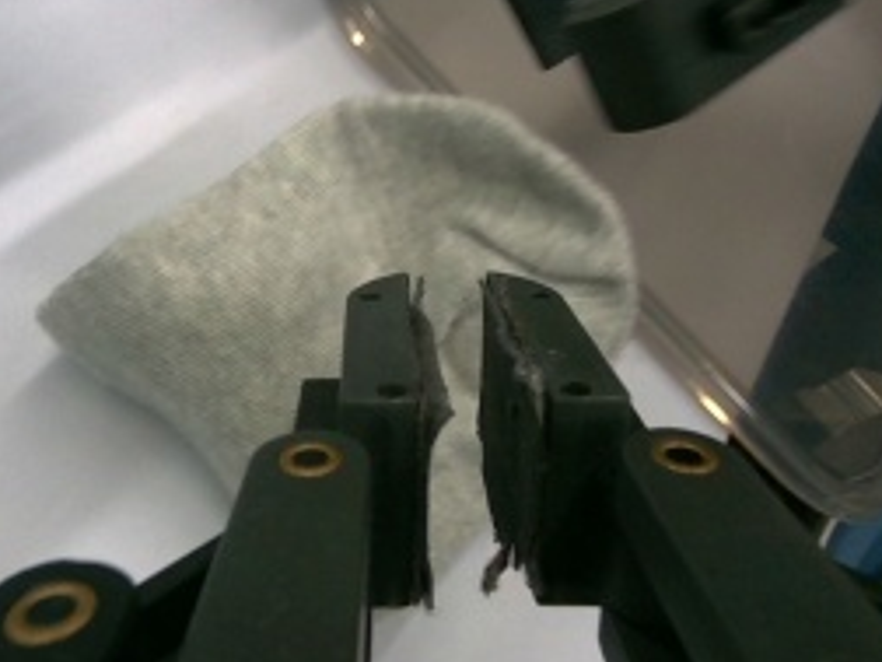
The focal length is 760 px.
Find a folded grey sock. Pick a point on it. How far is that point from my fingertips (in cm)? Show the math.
Where the fingertips would meet: pixel (452, 334), depth ≈ 11.4 cm
Folded grey sock: pixel (348, 253), depth ≈ 14.3 cm
Forward = object depth - fingertip depth = 14.3 - 11.4 = 2.9 cm
Right of the fingertips ≈ -1.7 cm
Down from the fingertips ≈ -1.3 cm
Distance = √(forward² + right² + down²) = √(2.9² + (-1.7)² + (-1.3)²) = 3.6 cm
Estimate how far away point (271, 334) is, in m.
0.133
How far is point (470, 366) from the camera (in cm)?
15.4
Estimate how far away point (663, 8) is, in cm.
10.8
